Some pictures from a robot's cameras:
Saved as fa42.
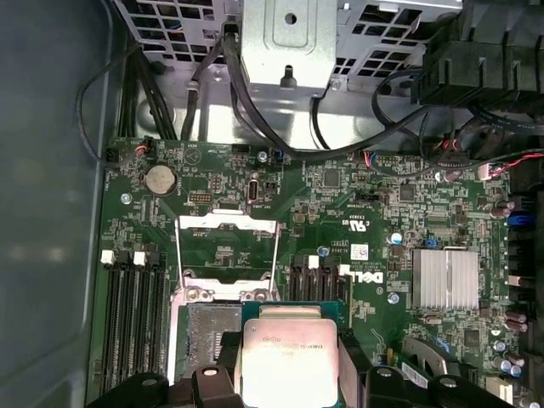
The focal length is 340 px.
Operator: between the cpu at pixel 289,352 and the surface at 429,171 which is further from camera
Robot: the surface at 429,171
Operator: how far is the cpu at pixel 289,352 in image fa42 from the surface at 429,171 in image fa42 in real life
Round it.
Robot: 18 cm
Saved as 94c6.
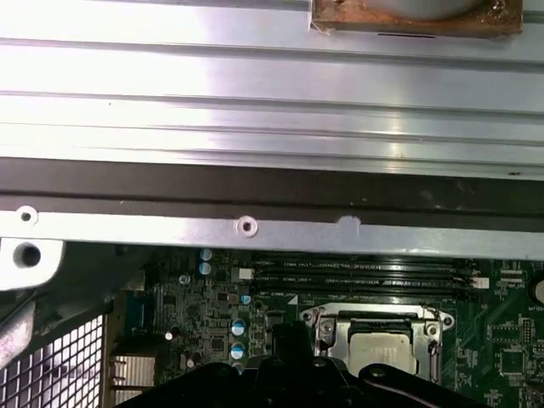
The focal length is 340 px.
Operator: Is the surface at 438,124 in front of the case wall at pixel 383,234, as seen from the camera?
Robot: no
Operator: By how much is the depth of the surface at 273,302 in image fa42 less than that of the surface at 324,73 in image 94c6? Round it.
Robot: 10 cm
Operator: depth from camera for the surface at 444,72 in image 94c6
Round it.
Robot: 26 cm
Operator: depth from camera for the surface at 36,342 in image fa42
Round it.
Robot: 17 cm
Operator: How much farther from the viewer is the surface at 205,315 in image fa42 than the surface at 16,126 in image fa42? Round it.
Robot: 8 cm
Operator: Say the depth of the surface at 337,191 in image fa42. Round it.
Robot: 25 cm
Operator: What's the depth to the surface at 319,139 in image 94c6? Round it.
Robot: 26 cm
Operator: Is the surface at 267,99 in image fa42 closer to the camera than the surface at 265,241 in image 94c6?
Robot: no
